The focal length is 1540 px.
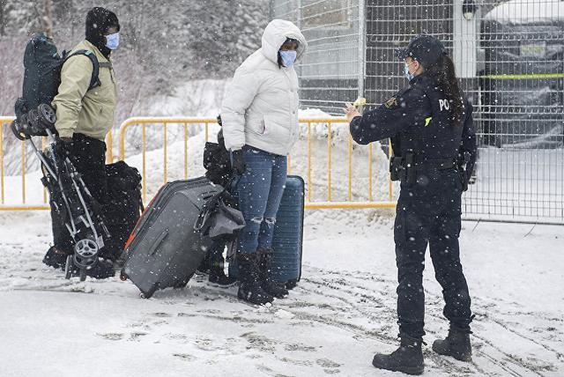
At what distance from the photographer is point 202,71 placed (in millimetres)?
49167

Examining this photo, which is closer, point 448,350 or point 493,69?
point 448,350

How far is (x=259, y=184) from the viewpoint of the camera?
32.2 feet

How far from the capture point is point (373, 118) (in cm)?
773

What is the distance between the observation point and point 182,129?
30.0 meters

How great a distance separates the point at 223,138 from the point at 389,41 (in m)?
7.15

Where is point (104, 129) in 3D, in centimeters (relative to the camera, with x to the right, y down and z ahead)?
(-127, -42, 1098)

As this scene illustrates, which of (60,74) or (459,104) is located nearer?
(459,104)

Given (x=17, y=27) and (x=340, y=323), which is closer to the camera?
(x=340, y=323)

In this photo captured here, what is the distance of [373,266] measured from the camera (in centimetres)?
1283

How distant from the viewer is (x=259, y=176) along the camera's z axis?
9817 mm

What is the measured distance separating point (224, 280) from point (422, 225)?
3140mm

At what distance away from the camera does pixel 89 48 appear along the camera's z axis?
10774 millimetres

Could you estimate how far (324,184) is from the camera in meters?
15.5

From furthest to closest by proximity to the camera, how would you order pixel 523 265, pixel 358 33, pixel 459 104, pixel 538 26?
pixel 538 26 → pixel 358 33 → pixel 523 265 → pixel 459 104

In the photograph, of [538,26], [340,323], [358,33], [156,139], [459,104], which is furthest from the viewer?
[156,139]

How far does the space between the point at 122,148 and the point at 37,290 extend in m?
3.99

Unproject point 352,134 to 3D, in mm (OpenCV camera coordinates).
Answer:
(363, -278, 7874)

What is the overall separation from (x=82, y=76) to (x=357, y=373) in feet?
12.2

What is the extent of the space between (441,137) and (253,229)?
2.44 metres

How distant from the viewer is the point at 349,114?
8.08 m

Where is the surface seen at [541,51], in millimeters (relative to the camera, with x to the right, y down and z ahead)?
(3606, -1904, 21363)

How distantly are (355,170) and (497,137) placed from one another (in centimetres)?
220
